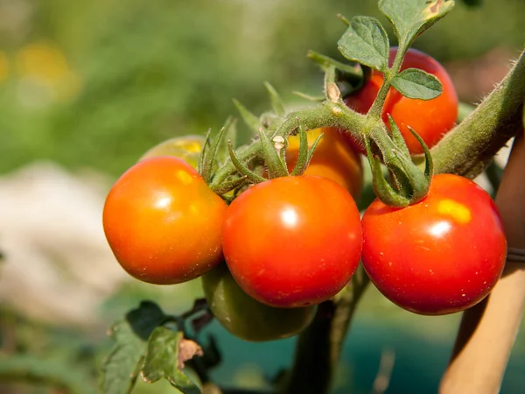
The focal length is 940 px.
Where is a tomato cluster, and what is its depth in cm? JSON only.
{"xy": [306, 228], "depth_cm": 28.9}
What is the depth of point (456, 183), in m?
0.300
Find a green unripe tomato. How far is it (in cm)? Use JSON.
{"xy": [250, 310], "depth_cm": 34.8}
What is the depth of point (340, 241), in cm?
29.2
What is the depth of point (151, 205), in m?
0.314
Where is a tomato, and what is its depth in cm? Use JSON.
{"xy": [436, 248], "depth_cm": 29.1}
